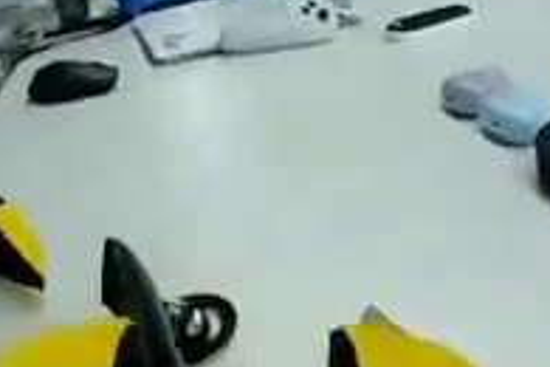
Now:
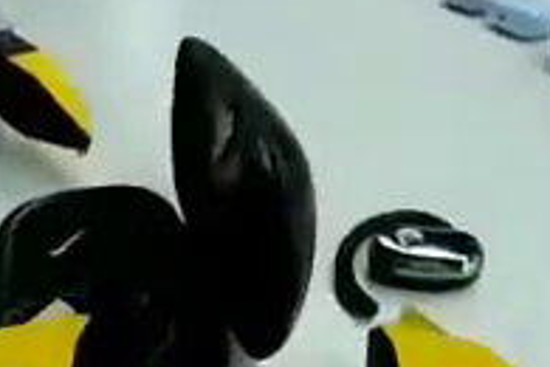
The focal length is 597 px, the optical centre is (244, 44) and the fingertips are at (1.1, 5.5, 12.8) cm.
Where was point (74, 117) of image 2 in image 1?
[31, 262]
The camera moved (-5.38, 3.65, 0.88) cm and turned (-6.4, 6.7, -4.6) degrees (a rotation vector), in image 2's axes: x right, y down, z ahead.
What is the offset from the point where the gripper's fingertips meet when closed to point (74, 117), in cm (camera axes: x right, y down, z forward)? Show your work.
Same point in image 1: (31, 262)
Lens distortion: too large to triangulate
Depth by eye ≈ 21.5 cm
Right of the camera ≈ -6.3 cm
Down from the camera ≈ 2.7 cm
From the fingertips = (right, down, depth) - fingertips = (-6.3, 2.7, 21.5) - (1.1, 5.5, 12.8) = (-7.4, -2.8, 8.7) cm
If I closed now, would that point be between the fingertips? no
